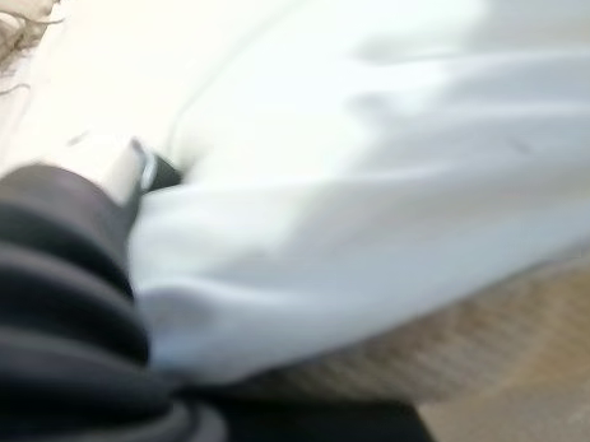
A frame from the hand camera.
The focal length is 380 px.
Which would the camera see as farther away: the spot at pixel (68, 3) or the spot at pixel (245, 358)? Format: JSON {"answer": "spot at pixel (68, 3)"}
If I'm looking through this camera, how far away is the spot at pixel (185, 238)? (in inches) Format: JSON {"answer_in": 3.2}
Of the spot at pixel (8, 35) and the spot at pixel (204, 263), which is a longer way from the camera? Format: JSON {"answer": "spot at pixel (8, 35)"}
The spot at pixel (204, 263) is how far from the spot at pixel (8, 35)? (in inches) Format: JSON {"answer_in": 45.6}
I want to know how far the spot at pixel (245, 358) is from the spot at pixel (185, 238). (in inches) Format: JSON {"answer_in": 1.1}
